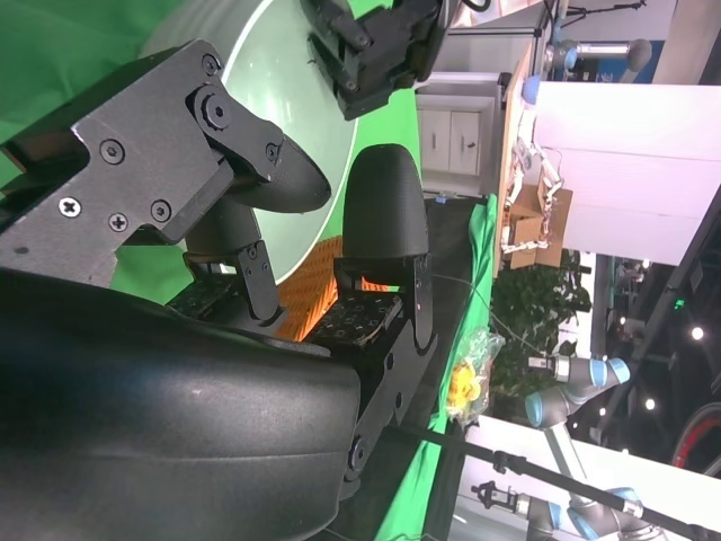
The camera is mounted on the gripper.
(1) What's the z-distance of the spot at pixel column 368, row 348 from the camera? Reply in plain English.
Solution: The depth is 0.13 metres.
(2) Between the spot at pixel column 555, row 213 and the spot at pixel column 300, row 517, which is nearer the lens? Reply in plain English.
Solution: Pretty sure it's the spot at pixel column 300, row 517.
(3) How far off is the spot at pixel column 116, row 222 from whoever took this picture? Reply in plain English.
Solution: The spot at pixel column 116, row 222 sits about 0.09 metres away.
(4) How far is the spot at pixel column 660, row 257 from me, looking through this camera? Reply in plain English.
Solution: 2.60 metres, roughly.
